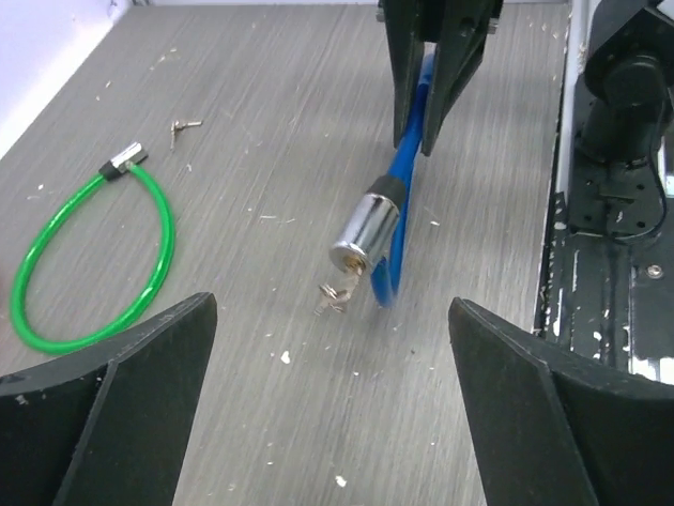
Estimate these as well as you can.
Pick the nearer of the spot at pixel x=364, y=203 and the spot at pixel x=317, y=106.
spot at pixel x=364, y=203
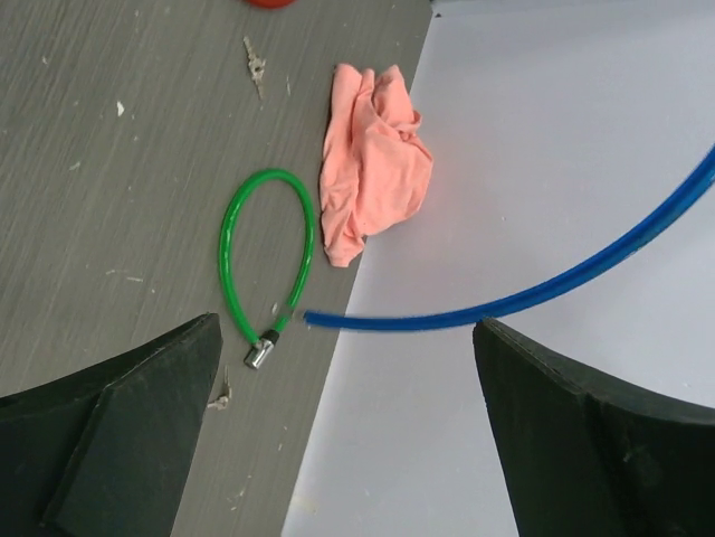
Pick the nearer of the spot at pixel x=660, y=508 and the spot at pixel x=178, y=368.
spot at pixel x=660, y=508
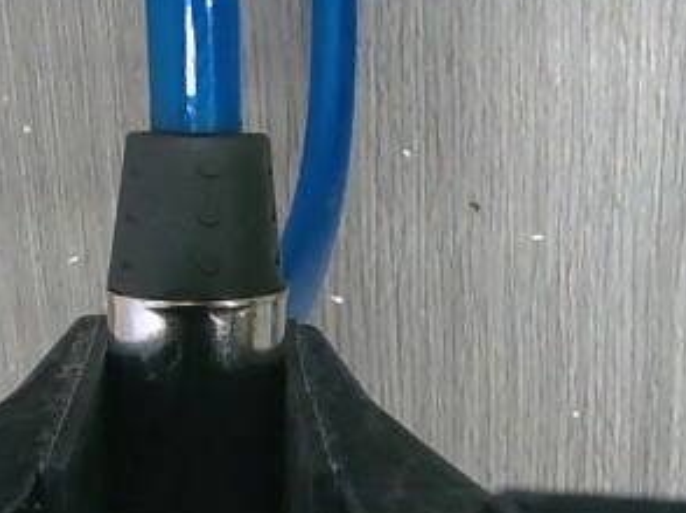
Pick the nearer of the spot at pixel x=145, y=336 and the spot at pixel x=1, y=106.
spot at pixel x=145, y=336
